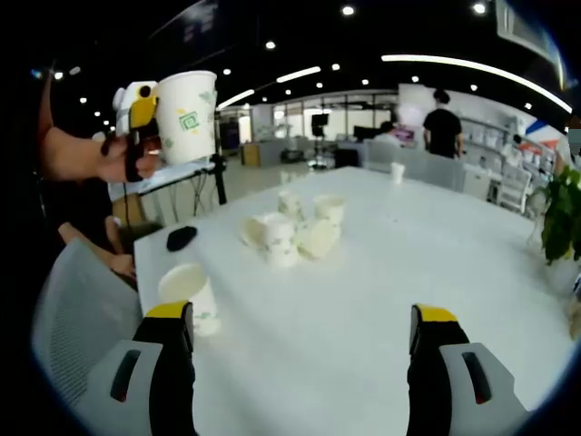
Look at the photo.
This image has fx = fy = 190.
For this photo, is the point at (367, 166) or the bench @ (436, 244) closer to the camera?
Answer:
the bench @ (436, 244)
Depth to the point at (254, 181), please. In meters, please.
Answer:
4.02m
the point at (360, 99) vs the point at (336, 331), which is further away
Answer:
the point at (360, 99)
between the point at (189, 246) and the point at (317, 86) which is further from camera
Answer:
the point at (317, 86)
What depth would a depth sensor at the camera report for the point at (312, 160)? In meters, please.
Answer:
5.33m
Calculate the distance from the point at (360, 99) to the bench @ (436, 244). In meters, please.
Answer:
5.76m
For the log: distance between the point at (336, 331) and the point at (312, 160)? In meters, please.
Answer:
5.46m
